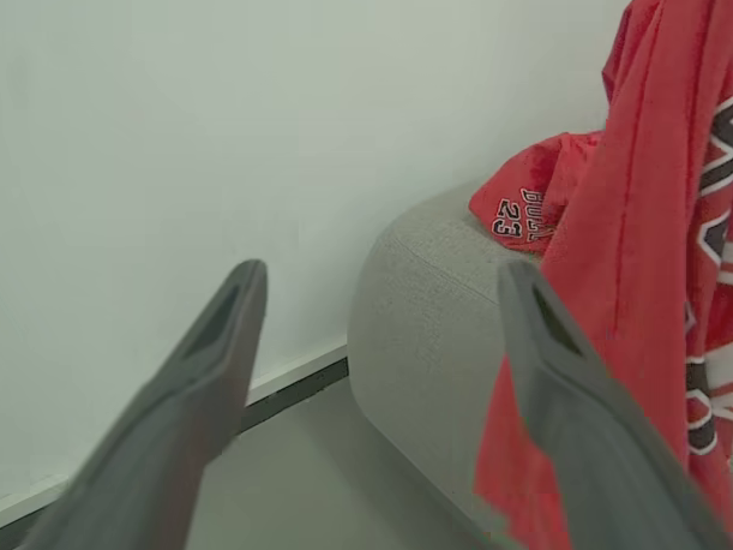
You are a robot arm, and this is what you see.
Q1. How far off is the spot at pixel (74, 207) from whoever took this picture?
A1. Seen from the camera, the spot at pixel (74, 207) lies at a depth of 0.521 meters.

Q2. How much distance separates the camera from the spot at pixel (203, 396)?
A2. Judging by eye, the spot at pixel (203, 396) is 0.086 meters from the camera.

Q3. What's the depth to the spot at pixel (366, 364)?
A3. In camera coordinates, the spot at pixel (366, 364) has a depth of 0.610 meters.

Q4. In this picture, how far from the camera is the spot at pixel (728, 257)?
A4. From the lens, the spot at pixel (728, 257) is about 0.202 meters away.

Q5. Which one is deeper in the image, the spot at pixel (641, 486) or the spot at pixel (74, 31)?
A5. Out of the spot at pixel (74, 31) and the spot at pixel (641, 486), the one further from the camera is the spot at pixel (74, 31).

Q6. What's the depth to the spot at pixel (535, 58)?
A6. In camera coordinates, the spot at pixel (535, 58) has a depth of 0.811 meters.

